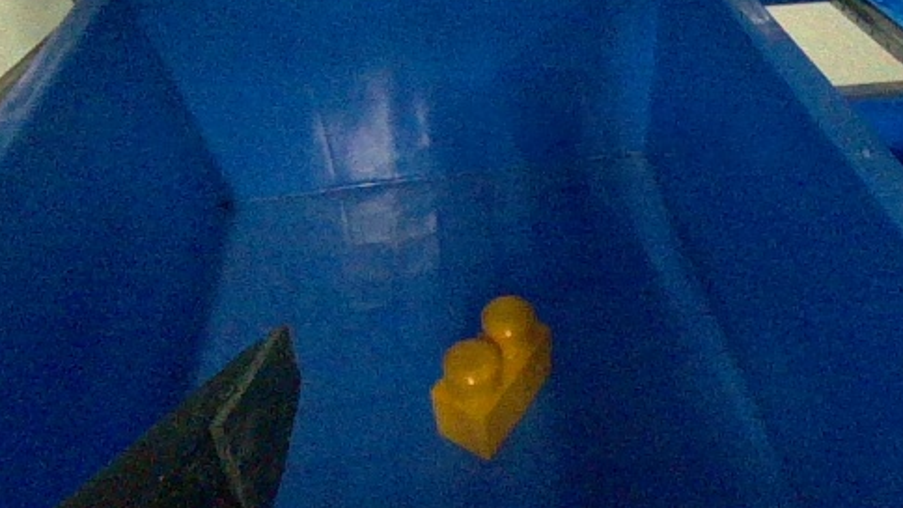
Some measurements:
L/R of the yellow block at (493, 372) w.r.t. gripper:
Left.
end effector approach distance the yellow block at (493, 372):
7.2 in.
